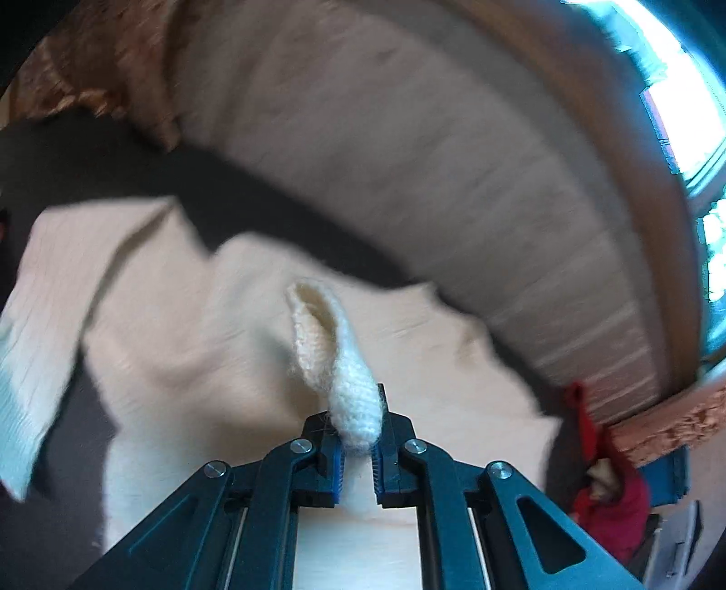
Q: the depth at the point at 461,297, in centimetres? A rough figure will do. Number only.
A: 43
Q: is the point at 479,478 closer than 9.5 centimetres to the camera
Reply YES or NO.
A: YES
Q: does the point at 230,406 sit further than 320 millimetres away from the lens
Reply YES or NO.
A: NO
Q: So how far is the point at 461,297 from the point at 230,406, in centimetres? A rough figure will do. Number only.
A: 37
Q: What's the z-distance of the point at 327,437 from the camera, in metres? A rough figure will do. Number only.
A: 0.08
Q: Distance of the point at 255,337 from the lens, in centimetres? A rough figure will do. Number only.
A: 18
